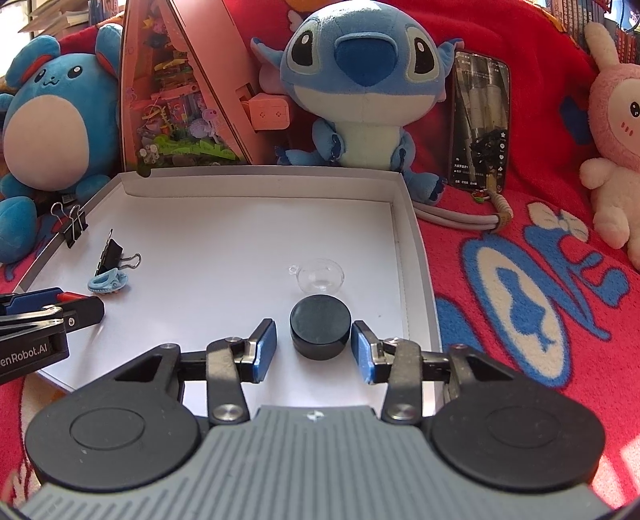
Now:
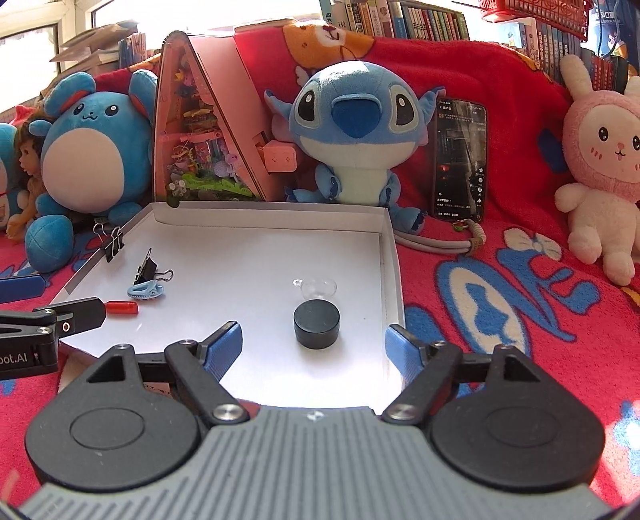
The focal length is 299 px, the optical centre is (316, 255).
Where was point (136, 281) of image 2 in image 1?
[98, 270]
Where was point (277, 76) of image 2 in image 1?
[266, 22]
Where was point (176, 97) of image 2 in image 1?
[146, 48]
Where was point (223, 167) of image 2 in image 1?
[200, 126]
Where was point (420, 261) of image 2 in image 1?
[441, 238]
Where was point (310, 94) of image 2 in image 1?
[307, 34]
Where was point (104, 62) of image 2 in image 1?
[73, 24]
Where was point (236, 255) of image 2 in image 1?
[216, 232]
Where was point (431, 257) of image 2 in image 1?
[452, 233]
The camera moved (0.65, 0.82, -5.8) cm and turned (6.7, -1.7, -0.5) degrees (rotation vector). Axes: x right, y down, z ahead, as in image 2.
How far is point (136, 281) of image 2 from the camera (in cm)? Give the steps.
Same point in image 1: (98, 270)
Lens distortion: too large to triangulate
Depth by eye ≈ 25.3 cm
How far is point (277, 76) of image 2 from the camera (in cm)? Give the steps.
Same point in image 1: (266, 22)
Lens distortion: too large to triangulate
Depth by eye ≈ 34.7 cm
